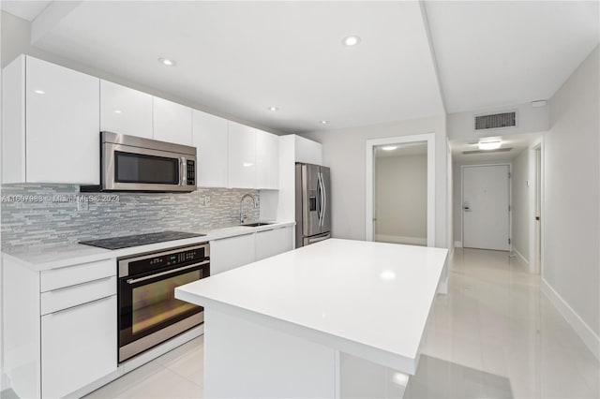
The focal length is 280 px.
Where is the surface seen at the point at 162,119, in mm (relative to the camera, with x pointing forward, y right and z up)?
(2506, -1224, 714)

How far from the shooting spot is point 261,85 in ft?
9.06

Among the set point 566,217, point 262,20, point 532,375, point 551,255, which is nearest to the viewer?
point 262,20

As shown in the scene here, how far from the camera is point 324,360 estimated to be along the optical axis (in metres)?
1.01

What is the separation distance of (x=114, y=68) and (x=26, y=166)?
1.10m

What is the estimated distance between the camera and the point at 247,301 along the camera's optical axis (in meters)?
1.09

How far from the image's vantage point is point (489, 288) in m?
3.89

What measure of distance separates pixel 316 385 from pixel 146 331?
66.8 inches

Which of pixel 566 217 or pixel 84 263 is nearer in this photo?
pixel 84 263

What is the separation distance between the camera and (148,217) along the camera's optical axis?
2719mm

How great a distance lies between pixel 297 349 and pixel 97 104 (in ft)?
7.15

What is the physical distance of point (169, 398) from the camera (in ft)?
5.90

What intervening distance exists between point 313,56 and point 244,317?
6.40 feet

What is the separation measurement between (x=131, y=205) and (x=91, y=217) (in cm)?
34

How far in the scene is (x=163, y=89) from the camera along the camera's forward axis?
2.83 m

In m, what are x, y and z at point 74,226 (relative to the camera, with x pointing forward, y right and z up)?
(2.19, -1.75, -0.21)

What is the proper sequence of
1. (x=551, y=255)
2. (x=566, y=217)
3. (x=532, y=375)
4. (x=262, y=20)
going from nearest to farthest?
(x=262, y=20) < (x=532, y=375) < (x=566, y=217) < (x=551, y=255)

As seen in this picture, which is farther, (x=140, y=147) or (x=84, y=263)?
(x=140, y=147)

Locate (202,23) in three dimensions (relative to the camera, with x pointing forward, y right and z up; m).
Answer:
(1.77, -0.61, 1.11)

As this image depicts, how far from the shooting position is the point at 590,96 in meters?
2.46

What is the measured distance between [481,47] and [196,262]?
300 cm

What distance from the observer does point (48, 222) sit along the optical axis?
205 cm

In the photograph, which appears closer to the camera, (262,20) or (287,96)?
(262,20)
